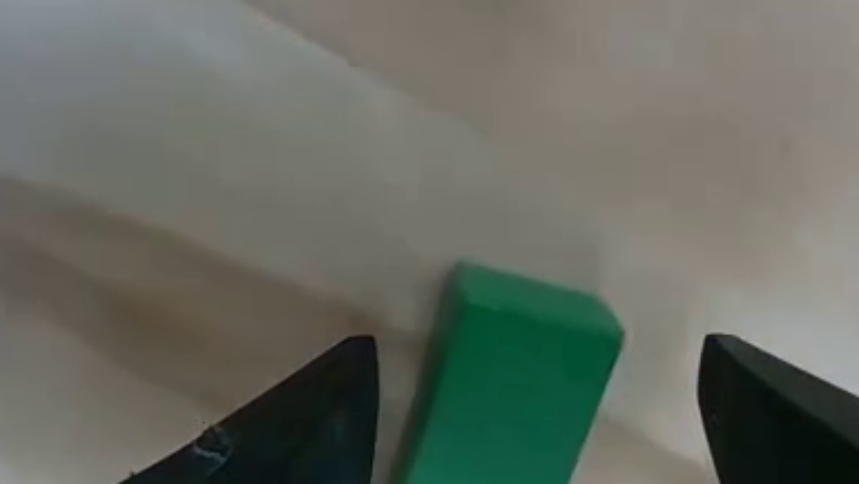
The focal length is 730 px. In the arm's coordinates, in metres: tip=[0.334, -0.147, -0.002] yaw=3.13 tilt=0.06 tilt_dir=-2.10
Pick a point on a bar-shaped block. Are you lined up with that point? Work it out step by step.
Bar-shaped block: at (503, 442)
Going straight down, the gripper lands at: (556, 372)
Offset right in the picture ~ -0.009 m
Offset up in the picture ~ -0.009 m
Picture right, in the arm's axes = (cos(yaw), sin(yaw)) = (cos(3.13), sin(3.13)) = (-1.000, 0.012)
Picture up, in the arm's axes = (-sin(yaw), cos(yaw)) = (-0.012, -1.000)
Move = offset right * picture right + offset up * picture up = -0.009 * (-1.000, 0.012) + (-0.009) * (-0.012, -1.000) = (0.009, 0.009) m
Goal = tip + move = (0.334, -0.147) + (0.009, 0.009) = (0.343, -0.138) m
Distance to move = sqrt(0.009**2 + 0.009**2) = 0.013 m
Lined up (within 0.02 m)? 0.013 < 0.02, so yes
